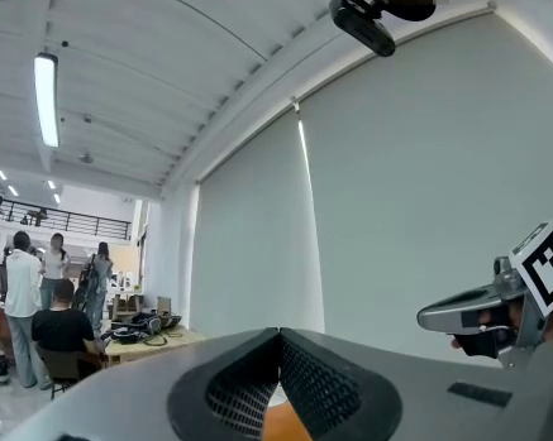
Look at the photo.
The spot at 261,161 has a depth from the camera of 1.64 m.
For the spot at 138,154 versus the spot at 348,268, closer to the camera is the spot at 348,268.
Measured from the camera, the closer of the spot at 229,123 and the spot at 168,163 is the spot at 229,123.
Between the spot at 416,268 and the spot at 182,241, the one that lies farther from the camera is the spot at 182,241.
